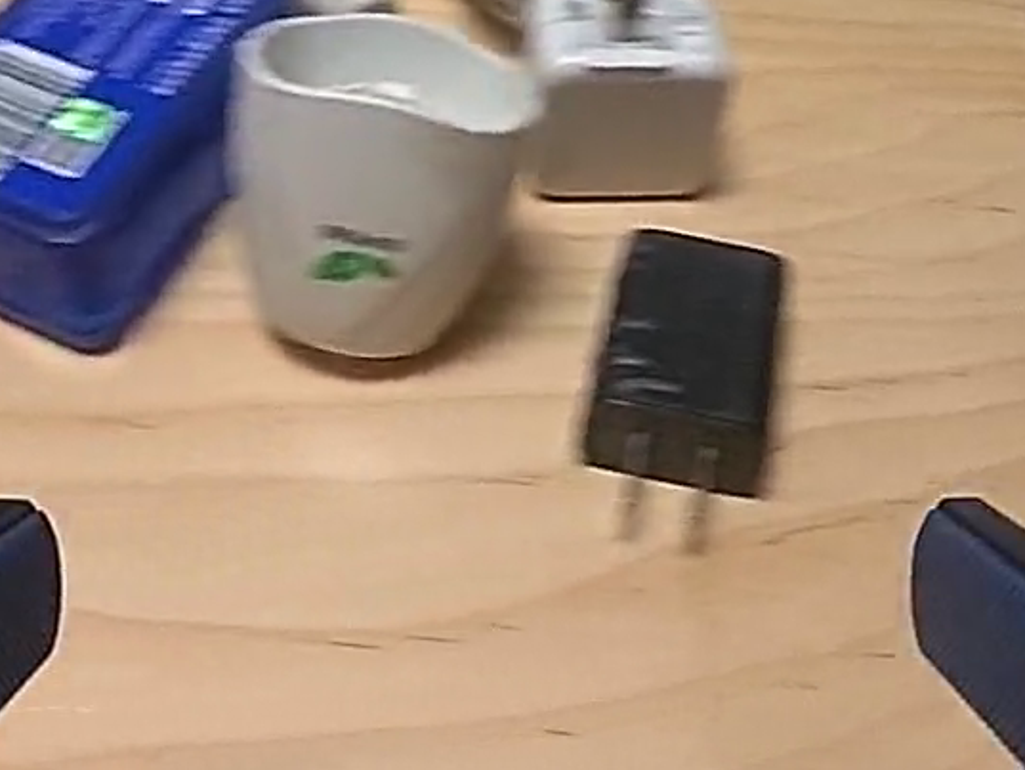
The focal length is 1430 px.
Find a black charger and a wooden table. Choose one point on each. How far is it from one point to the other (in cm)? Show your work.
Black charger: pixel (684, 360), depth ≈ 24.4 cm
Wooden table: pixel (153, 532), depth ≈ 23.6 cm
Offset across the image ≈ 9.6 cm
Depth offset = 24.4 - 23.6 = 0.8 cm
Total distance = √(offset across the image² + depth offset²) = √(9.6² + 0.8²) = 9.6 cm
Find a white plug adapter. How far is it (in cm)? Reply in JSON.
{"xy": [627, 106], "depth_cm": 27.5}
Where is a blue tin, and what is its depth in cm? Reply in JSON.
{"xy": [63, 130], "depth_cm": 25.5}
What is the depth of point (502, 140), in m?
0.230
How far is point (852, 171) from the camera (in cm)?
31.1
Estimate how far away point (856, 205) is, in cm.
30.4
